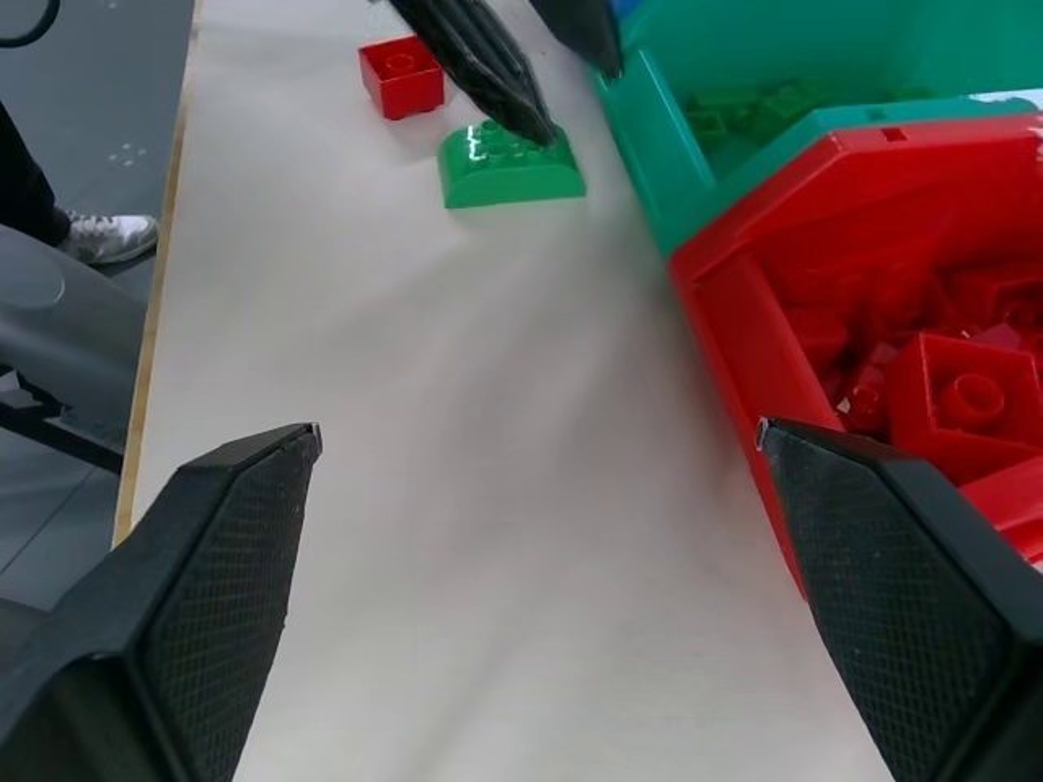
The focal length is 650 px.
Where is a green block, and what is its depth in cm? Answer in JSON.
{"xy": [491, 166], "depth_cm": 27.4}
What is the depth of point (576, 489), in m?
0.217
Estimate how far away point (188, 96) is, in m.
0.323
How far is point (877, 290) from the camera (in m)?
0.224
